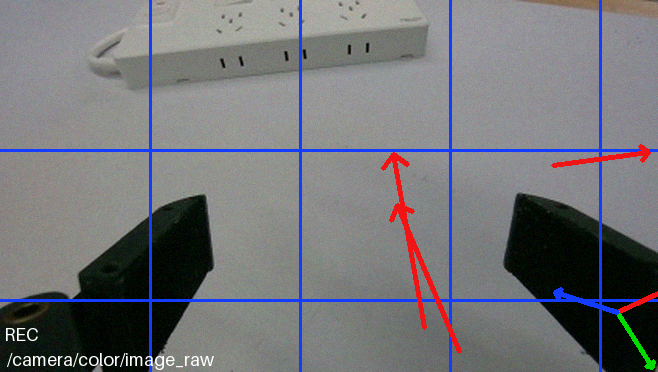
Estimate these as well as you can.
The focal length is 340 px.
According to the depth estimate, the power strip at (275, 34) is 0.225 m from the camera.
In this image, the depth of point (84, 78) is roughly 0.249 m.
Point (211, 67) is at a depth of 0.231 m.
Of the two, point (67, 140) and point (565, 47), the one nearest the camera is point (67, 140).
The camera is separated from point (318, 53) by 0.233 m.
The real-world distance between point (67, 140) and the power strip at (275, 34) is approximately 0.145 m.
